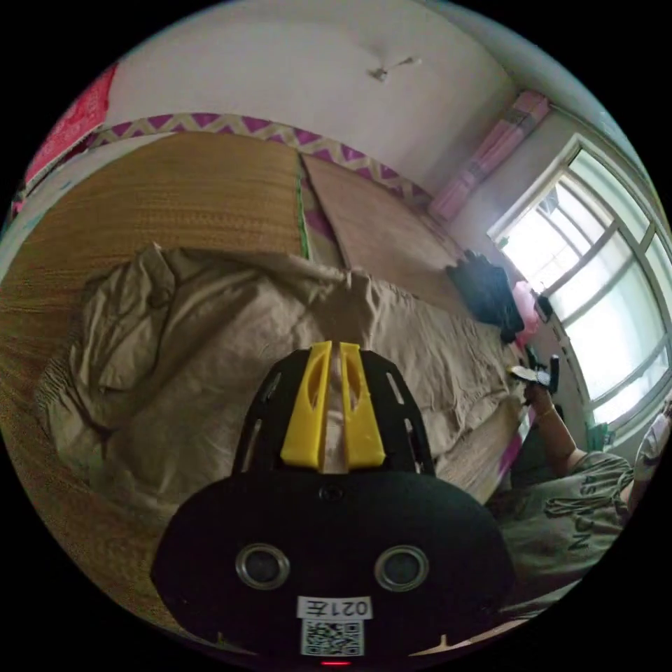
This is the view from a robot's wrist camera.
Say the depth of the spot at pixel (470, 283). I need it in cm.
roughly 81.2 cm
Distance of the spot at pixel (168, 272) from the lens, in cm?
roughly 22.8 cm
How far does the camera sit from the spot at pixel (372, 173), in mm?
roughly 1647 mm
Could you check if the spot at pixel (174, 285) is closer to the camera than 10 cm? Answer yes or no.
no
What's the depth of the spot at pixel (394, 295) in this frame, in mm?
roughly 500 mm
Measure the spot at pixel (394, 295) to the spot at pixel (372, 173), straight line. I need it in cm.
roughly 204.4 cm
